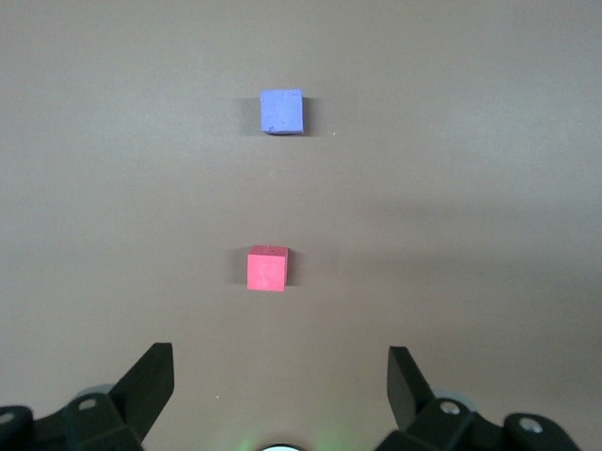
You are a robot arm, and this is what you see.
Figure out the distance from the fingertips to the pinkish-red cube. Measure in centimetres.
41.9 centimeters
